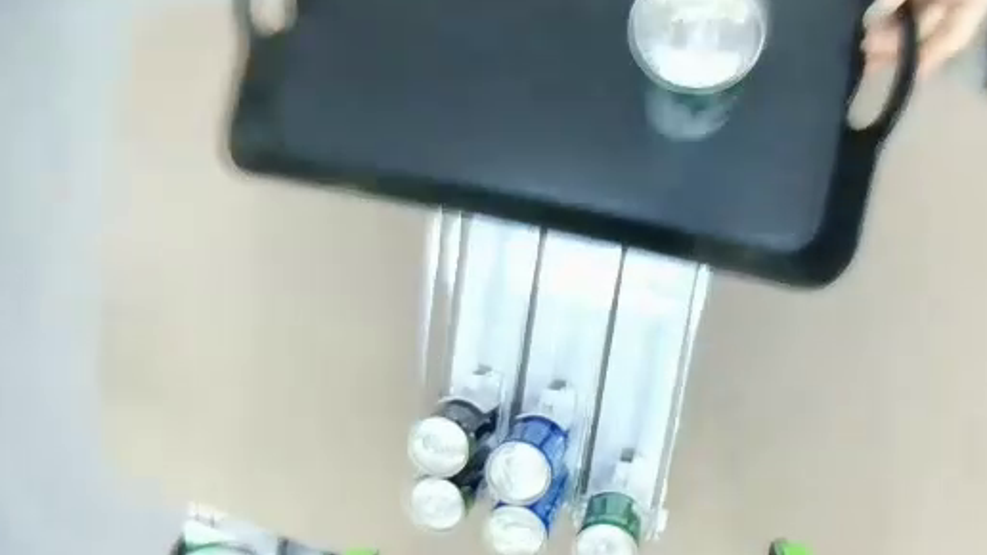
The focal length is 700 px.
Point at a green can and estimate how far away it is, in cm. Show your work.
Position in the image: (611, 534)
Endpoints: (576, 536), (639, 536)
Apparent size = 639 - 576 = 63 px
True size ≈ 4.9 cm
Depth = focal length × true size / apparent size = 700 × 4.9 / 63 = 54.4 cm
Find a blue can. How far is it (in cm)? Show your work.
Position in the image: (521, 469)
Endpoints: (501, 443), (554, 478)
Apparent size = √((554 - 501)² + (478 - 443)²) = 64 px
True size ≈ 4.9 cm
Depth = focal length × true size / apparent size = 700 × 4.9 / 64 = 53.6 cm
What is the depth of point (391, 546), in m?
0.71
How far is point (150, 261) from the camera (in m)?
0.70
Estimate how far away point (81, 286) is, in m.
1.75
